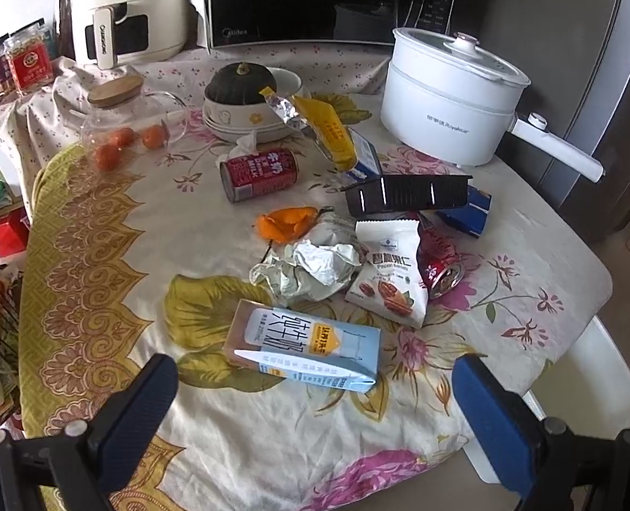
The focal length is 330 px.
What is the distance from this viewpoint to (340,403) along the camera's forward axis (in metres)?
0.248

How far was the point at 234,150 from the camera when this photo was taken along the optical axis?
423mm

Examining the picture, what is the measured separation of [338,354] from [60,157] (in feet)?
1.806

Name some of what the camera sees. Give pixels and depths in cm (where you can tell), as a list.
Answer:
- floral tablecloth [275, 442]: 22.2 cm
- white bin [589, 383]
- light-blue milk carton [307, 346]: 24.2 cm
- glass jar [126, 123]
- white snack bag [390, 271]: 30.9 cm
- black tray [408, 194]: 29.2 cm

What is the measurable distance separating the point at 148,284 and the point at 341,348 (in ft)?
0.661

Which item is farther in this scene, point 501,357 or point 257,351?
point 501,357

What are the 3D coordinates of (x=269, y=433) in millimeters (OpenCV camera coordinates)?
(-35, 139, 226)

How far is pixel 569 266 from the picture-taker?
368 mm

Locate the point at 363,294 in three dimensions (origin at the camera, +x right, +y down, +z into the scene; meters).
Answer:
(0.046, 0.037, 0.304)

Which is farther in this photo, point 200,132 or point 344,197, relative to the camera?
point 200,132

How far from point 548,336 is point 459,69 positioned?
1.145 ft

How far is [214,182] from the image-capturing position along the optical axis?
1.336 feet

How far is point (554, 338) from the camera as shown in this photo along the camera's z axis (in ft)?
0.949

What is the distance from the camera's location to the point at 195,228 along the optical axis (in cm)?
35.4

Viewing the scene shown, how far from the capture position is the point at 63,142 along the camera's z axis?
0.457 metres

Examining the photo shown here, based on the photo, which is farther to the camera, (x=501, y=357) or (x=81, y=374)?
(x=501, y=357)

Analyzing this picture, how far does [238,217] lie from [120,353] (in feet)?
0.653

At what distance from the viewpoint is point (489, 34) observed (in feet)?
1.844
